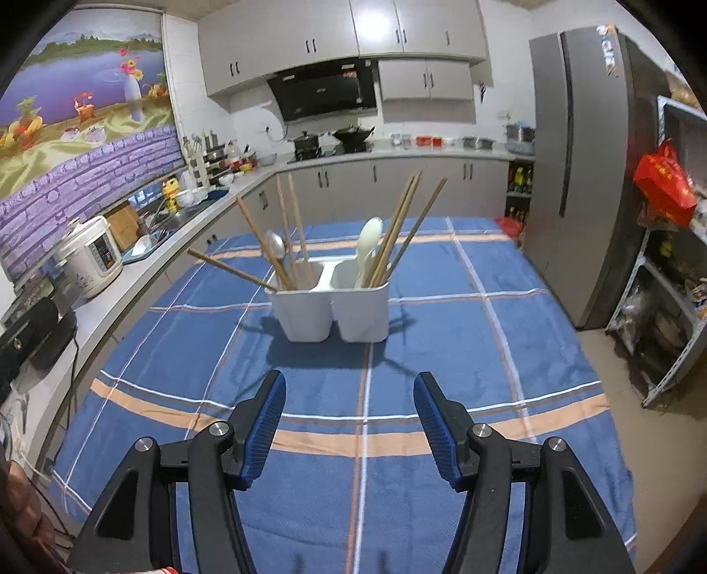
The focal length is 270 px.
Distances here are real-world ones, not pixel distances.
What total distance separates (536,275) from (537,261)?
159.0cm

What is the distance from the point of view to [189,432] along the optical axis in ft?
0.891

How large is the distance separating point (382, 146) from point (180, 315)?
2305mm

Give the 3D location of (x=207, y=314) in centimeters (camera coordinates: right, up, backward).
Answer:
(-26.5, -1.6, -45.7)

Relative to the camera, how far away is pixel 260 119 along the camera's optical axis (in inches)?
83.44

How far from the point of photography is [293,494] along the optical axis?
0.705 ft

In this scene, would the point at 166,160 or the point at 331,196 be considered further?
the point at 331,196

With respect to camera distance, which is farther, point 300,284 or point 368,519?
point 300,284

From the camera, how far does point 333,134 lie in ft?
6.450

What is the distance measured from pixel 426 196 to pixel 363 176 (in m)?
0.538

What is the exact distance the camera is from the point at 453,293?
0.418 metres

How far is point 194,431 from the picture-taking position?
27.3cm

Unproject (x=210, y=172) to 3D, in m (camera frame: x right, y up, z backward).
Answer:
(-1.072, 1.030, -1.718)

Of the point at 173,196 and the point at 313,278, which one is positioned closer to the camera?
the point at 313,278

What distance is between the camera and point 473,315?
0.371m

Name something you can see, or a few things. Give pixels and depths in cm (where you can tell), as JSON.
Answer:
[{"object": "metal spoon", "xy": [275, 244], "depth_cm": 36.3}, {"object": "white two-compartment utensil holder", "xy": [332, 305], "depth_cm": 32.3}, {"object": "table", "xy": [442, 353], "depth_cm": 32.8}, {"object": "pale spoon", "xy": [369, 243], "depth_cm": 33.8}, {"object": "grey refrigerator", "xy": [575, 168]}]

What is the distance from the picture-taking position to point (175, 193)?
143.7cm

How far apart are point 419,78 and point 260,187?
1593 millimetres
